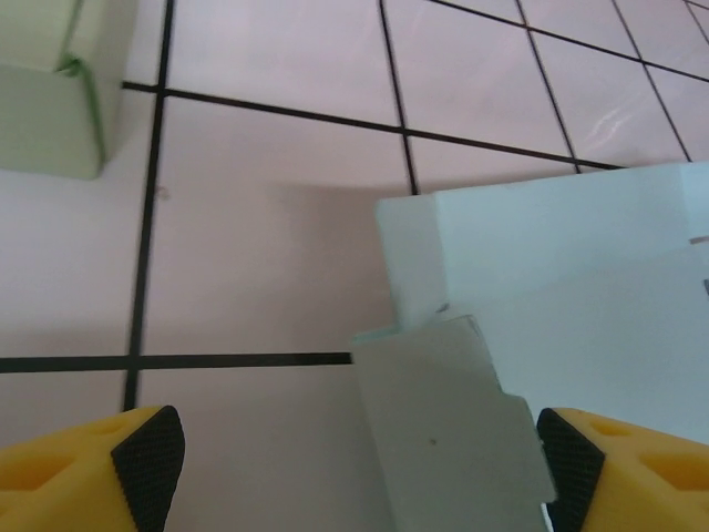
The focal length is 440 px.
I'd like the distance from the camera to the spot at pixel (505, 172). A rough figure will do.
8 in
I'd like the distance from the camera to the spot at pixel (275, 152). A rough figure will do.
7 in
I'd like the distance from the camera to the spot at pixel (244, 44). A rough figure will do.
7 in
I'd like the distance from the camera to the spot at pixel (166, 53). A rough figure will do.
7 in
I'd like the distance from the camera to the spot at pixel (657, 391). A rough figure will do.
7 in
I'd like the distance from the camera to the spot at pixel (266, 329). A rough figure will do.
5 in
